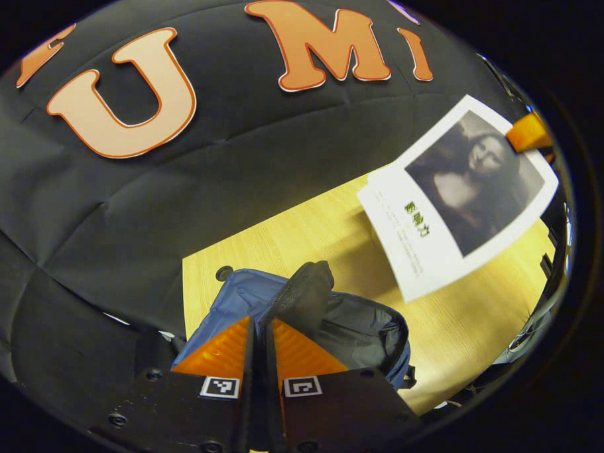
distance from camera to the spot at 116,99? Use a full sentence.

The distance between the lens and the spot at 116,99 is 22.7 centimetres.

What's the camera's distance to the spot at 126,302? Use a full sentence.

The photo places the spot at 126,302 at a depth of 44.7 centimetres.

What's the camera's distance to the spot at 224,355? Use a full sentence.

Along the camera's viewing axis, the spot at 224,355 is 8.2 centimetres out.

Would you say the spot at 100,147 or the spot at 106,223 is farther from the camera? Use a full sentence.

Between the spot at 100,147 and the spot at 106,223, the more distant from the lens is the spot at 106,223.

Compute the depth of the spot at 216,376 in camera coordinates. Use a full sentence.

Relative to the camera, the spot at 216,376 sits at a depth of 6.4 centimetres.

How much is the distance from the spot at 126,302 to the spot at 216,376? Use a full sentence.

Between the spot at 126,302 and the spot at 216,376, the distance is 65.5 centimetres.

Tell me the distance from the viewpoint to the spot at 193,343. Use a full sentence.

From where the picture was taken, the spot at 193,343 is about 28.6 centimetres away.

